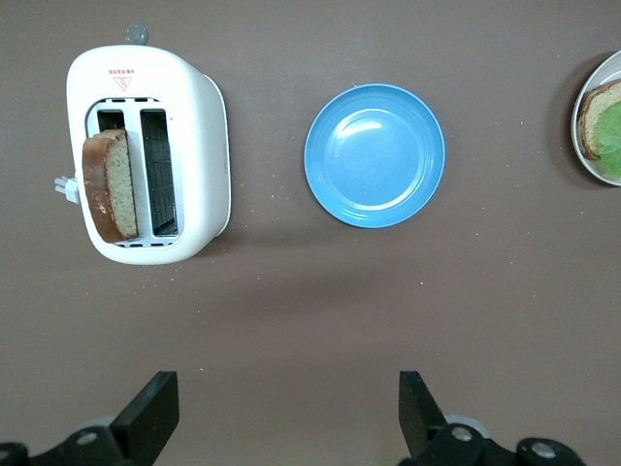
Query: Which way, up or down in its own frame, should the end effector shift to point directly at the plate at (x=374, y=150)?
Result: up
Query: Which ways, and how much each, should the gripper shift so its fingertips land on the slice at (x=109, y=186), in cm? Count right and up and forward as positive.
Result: -17.2, +9.2, +17.6
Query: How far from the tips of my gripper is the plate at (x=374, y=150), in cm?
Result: 43.0
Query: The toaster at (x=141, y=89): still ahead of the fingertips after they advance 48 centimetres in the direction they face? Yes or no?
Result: no
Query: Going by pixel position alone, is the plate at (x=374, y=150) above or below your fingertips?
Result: above
